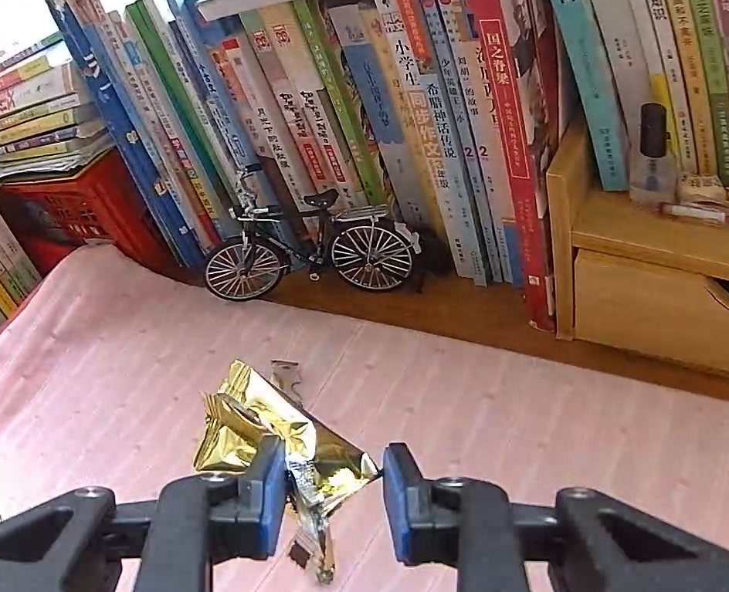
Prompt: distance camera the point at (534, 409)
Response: roughly 34.4 cm

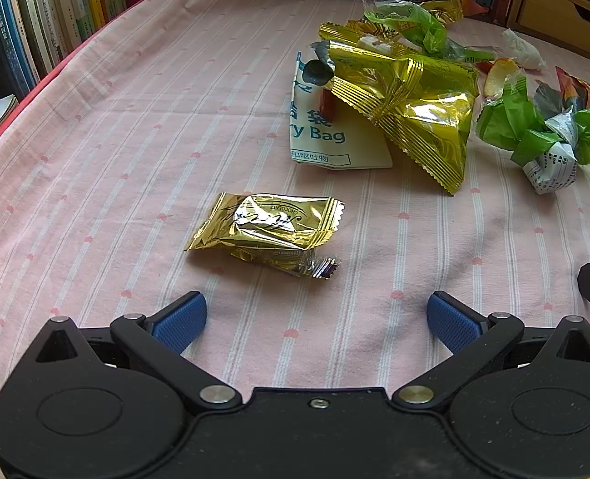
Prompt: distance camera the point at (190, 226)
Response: roughly 18.5 cm

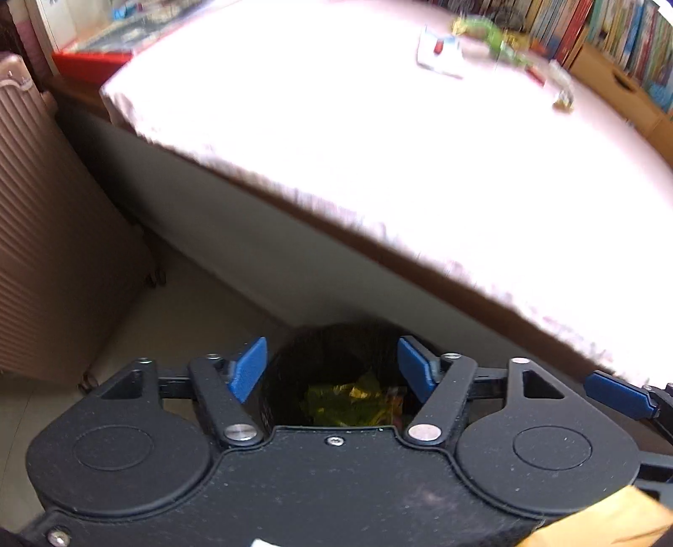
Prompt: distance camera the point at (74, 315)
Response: roughly 55.8 cm

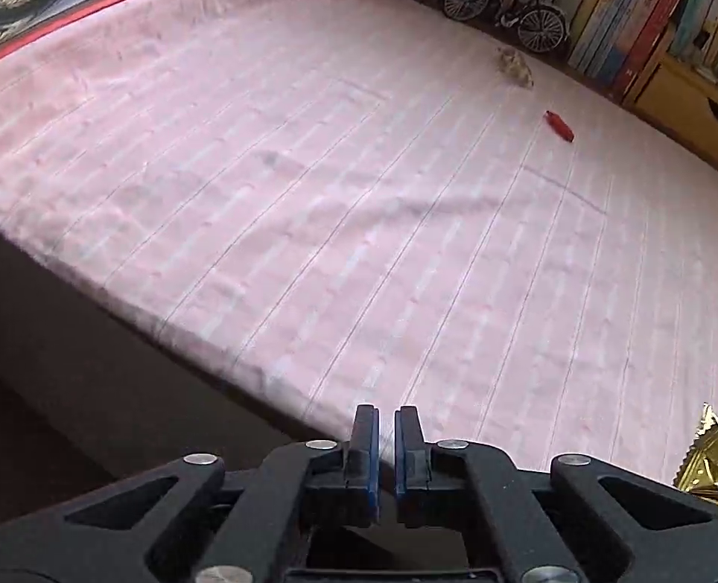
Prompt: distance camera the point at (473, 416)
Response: roughly 30.7 cm

